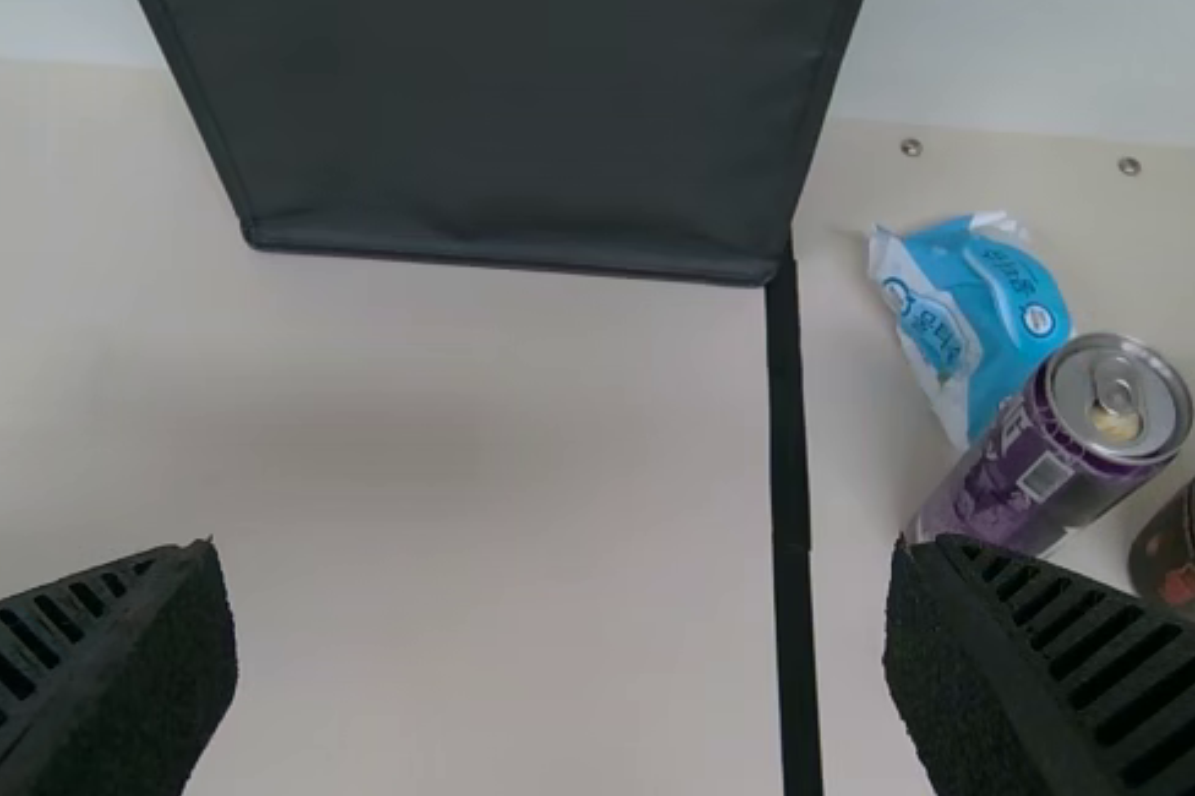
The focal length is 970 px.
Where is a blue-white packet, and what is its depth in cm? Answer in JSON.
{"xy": [978, 307], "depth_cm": 46.9}
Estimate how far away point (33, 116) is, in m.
0.551
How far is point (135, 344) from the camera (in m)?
0.493
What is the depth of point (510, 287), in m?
0.523
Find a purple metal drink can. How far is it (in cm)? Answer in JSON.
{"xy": [1098, 420], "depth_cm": 33.8}
